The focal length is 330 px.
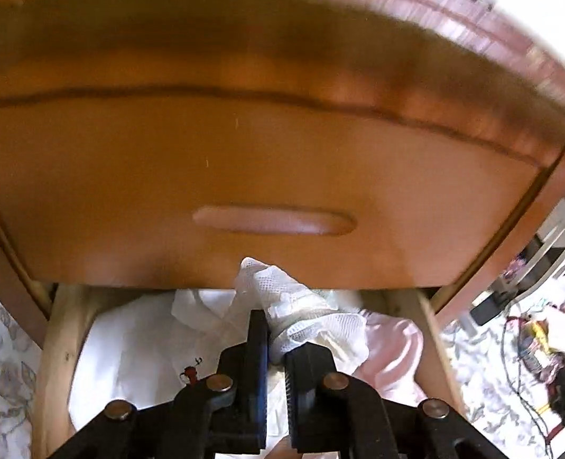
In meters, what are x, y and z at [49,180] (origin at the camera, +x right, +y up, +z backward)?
(-0.125, 0.027, -0.141)

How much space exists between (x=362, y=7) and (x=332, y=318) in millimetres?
122

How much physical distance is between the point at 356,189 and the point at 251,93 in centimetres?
8.2

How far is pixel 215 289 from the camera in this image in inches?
9.22

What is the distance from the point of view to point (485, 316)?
54.0cm

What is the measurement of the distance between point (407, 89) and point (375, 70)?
2.0cm

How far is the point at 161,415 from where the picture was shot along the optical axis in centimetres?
6.5

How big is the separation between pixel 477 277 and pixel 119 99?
12.34 inches

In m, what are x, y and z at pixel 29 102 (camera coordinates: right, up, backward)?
(-0.115, 0.059, -0.106)

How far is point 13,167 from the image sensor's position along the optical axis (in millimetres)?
128

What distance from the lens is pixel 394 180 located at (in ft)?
0.582

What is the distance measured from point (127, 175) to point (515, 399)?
2.483 feet

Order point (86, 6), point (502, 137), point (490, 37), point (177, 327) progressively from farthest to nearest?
point (177, 327)
point (502, 137)
point (490, 37)
point (86, 6)

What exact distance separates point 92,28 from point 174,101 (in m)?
0.049

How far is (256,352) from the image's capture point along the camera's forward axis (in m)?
0.090

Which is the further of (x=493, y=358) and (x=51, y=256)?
(x=493, y=358)

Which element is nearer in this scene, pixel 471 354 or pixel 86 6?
pixel 86 6

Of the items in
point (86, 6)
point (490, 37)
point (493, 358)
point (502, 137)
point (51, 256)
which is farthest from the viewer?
point (493, 358)

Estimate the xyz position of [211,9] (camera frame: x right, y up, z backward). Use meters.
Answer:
(-0.025, 0.080, -0.097)

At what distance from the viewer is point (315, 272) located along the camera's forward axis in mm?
234

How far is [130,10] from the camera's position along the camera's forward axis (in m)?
0.089

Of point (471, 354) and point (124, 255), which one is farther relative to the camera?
point (471, 354)

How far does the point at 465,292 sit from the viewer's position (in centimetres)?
28.6
